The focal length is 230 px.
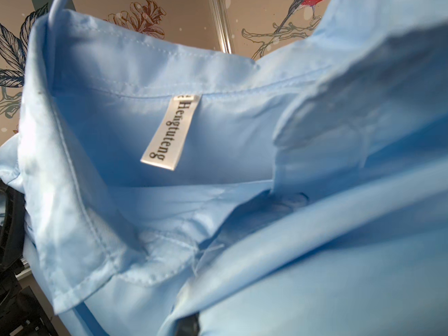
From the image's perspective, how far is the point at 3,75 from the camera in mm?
524

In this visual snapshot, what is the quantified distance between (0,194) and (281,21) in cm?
81.5

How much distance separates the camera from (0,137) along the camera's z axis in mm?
524

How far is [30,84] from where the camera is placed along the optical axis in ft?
0.296

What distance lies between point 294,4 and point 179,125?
2.530 feet

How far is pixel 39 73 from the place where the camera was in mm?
90

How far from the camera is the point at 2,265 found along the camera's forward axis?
0.530ft

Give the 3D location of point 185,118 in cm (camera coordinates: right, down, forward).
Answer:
(-1.7, -2.0, 10.0)

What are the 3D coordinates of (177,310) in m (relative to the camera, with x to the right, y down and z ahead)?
(-0.015, 0.042, 0.070)

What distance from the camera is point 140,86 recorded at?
4.36 inches

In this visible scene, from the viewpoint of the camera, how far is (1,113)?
1.720 feet

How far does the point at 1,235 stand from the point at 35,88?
142mm

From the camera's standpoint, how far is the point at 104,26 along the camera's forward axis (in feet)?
0.358

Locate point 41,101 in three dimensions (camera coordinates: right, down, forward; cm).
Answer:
(-7.5, -2.6, 8.6)

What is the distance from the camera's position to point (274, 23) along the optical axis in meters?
0.768

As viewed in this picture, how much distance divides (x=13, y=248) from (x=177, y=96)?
7.30 inches
